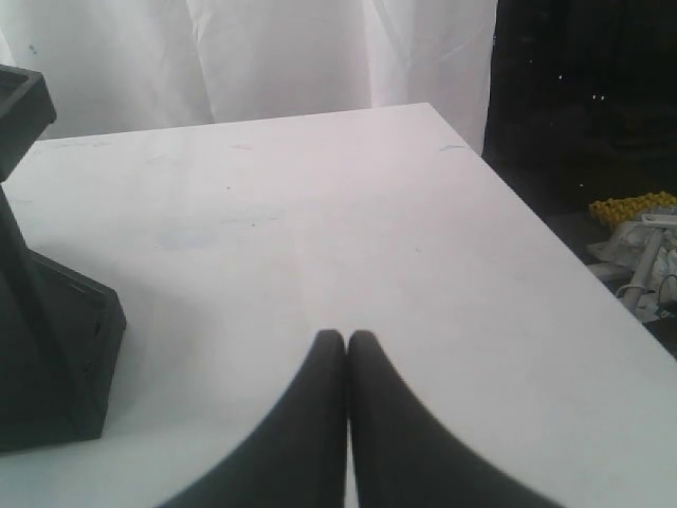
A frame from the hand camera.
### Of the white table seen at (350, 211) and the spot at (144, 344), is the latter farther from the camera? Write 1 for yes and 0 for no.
0

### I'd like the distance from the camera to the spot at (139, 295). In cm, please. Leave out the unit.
40.1

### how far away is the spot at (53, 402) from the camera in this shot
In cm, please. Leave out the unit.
28.2

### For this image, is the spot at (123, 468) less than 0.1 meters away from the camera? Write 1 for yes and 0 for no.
0

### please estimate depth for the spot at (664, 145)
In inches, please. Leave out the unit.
51.8

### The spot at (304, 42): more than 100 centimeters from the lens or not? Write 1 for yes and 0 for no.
0

